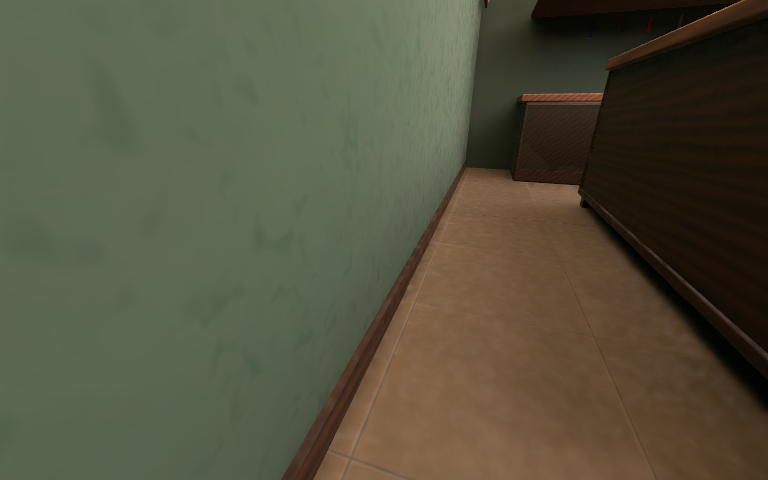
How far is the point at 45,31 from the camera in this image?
17.4cm

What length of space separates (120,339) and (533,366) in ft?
2.861

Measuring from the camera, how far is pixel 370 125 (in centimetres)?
65.6

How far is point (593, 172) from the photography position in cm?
197.2

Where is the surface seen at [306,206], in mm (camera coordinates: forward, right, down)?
(457, -116, -50)

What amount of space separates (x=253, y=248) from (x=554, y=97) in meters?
2.978

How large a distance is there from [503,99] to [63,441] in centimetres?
378.8

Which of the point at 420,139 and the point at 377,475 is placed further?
the point at 420,139

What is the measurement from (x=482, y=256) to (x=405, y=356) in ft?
2.445

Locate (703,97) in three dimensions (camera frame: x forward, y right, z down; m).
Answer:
(1.023, 1.073, -0.478)

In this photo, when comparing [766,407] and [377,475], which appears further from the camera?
[766,407]

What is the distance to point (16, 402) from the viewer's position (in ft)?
0.598

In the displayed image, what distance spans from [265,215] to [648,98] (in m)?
1.801

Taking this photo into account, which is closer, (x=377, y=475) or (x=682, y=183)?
(x=377, y=475)

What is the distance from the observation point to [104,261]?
21.6 cm

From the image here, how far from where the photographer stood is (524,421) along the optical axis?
66.7cm

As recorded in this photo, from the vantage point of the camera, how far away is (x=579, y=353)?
85.5 centimetres

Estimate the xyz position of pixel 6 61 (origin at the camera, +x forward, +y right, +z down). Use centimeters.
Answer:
(16.2, -20.0, -9.5)

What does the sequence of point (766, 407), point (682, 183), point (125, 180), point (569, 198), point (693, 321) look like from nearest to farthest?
point (125, 180) < point (766, 407) < point (693, 321) < point (682, 183) < point (569, 198)

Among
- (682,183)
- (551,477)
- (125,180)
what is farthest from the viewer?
(682,183)

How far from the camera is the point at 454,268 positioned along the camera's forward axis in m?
1.311

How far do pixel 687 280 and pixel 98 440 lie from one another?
1.410 meters

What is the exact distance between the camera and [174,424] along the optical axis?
11.33 inches
